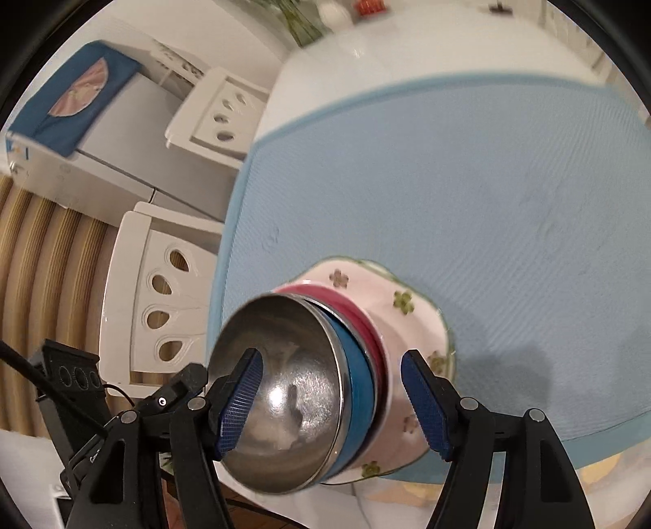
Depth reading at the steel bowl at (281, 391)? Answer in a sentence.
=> The distance between the lens and the steel bowl at (281, 391) is 5.1 in.
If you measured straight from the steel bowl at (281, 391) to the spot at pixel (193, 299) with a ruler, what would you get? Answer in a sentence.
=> The 3D distance between the steel bowl at (281, 391) and the spot at pixel (193, 299) comes to 13.9 in.
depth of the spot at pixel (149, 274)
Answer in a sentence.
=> The picture puts the spot at pixel (149, 274) at a depth of 13.8 in.
